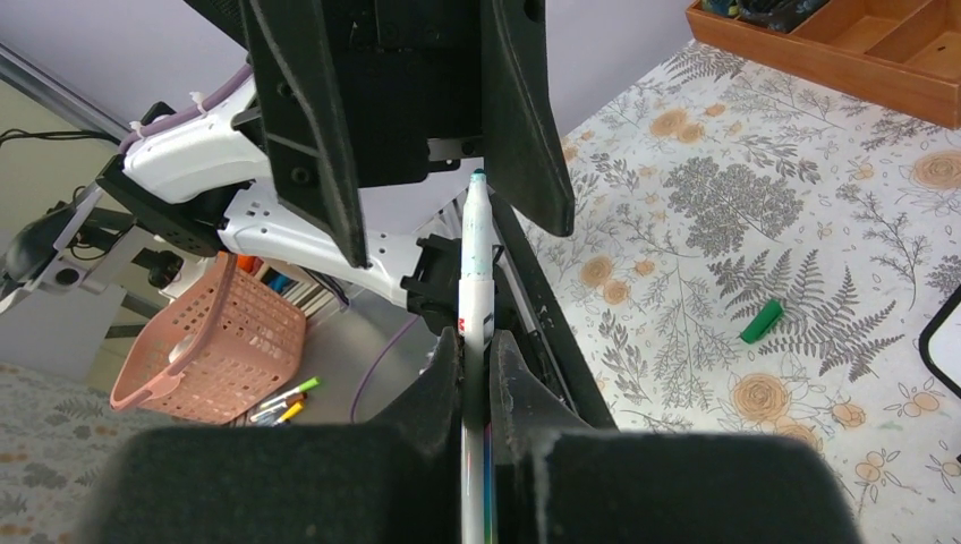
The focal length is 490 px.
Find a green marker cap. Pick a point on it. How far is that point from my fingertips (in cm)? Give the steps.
Where the fingertips would meet: at (482, 337), depth: about 14.9 cm
Green marker cap: at (765, 320), depth: about 40.5 cm
Ahead = object depth - fingertip depth = 40.5 - 14.9 = 25.6 cm
Right of the fingertips: about 23.4 cm
Down from the fingertips: about 1.7 cm
Distance = sqrt(ahead^2 + right^2 + down^2) = sqrt(25.6^2 + 23.4^2 + 1.7^2) = 34.7 cm
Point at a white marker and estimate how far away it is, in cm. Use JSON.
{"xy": [475, 294], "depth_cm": 13.4}
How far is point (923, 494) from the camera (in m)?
0.300
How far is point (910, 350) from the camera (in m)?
0.341
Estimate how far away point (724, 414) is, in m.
0.392
